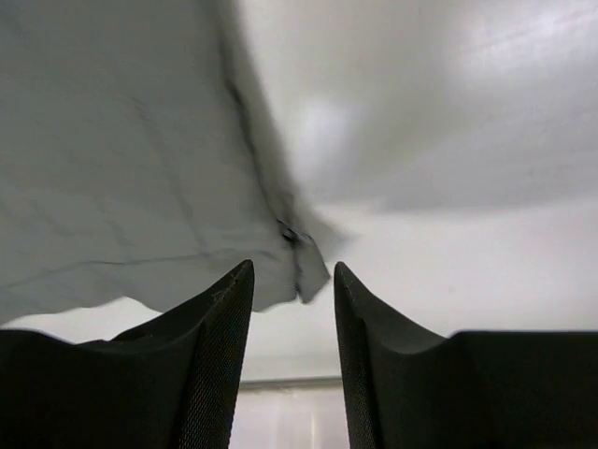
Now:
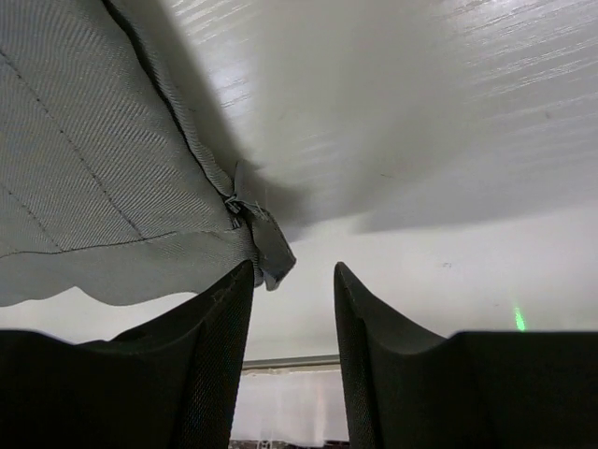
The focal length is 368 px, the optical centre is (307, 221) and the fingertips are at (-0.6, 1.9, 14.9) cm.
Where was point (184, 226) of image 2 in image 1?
[242, 245]
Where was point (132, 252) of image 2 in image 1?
[194, 267]
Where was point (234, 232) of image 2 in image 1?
[283, 252]
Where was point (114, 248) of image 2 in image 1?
[179, 262]
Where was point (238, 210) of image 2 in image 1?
[291, 235]
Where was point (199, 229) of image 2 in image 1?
[253, 248]
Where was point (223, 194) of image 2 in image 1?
[283, 218]
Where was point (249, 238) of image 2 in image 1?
[293, 257]
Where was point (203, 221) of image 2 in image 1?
[258, 240]
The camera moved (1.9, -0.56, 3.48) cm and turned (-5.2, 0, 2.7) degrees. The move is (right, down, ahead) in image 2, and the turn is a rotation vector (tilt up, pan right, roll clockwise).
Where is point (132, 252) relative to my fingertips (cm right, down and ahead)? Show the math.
Match in image 1: (194, 267)
Lens distortion: small
With the camera's turn undone = (194, 267) rotated by (5.2, 0, -2.7) degrees = (196, 239)
Disparity in x = 196 - 132 = 64 px
Pixels from centre = 196 - 307 = -111 px
Depth = (focal length × move right - pixels from centre × move ahead) / disparity = (368 × 1.9 - (-111) × 3.48) / 64 = (699.2 - (-386.28)) / 64 = 1085.48 / 64 = 17.0 cm
Right of the camera = (x - centre x) × depth / focal length = (132 - 307) × 17.0 / 368 = -8.1 cm
Down from the camera = (y - centre y) × depth / focal length = (252 - 221) × 17.0 / 368 = 1.4 cm
Offset = (right, down, depth) - fingertips = (-8.1, 1.4, 17.0) - (-0.6, 1.9, 14.9) = (-7.5, -0.5, 2.1) cm
Between the fingers? no
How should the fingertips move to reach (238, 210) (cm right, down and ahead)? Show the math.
Match in image 1: (291, 235)
Lens distortion: small
With the camera's turn undone = (291, 235) rotated by (5.2, 0, -2.7) degrees = (291, 202)
Disparity in x = 291 - 238 = 53 px
Pixels from centre = 291 - 307 = -16 px
Depth = (focal length × move right - pixels from centre × move ahead) / disparity = (368 × 1.9 - (-16) × 3.48) / 53 = (699.2 - (-55.68)) / 53 = 754.88 / 53 = 14.2 cm
Right of the camera = (x - centre x) × depth / focal length = (238 - 307) × 14.2 / 368 = -2.7 cm
Down from the camera = (y - centre y) × depth / focal length = (210 - 221) × 14.2 / 368 = -0.4 cm
Offset = (right, down, depth) - fingertips = (-2.7, -0.4, 14.2) - (-0.6, 1.9, 14.9) = (-2.1, -2.3, -0.7) cm
Between the fingers? no
